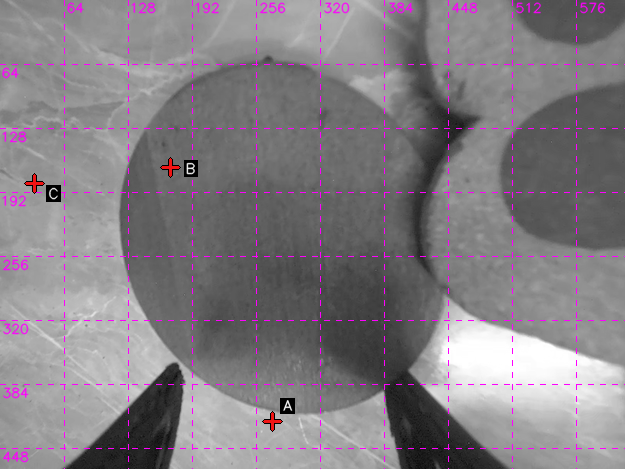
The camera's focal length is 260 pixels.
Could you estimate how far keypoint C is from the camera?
10.3 cm
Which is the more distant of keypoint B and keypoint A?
keypoint A
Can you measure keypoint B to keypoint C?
8.1 cm
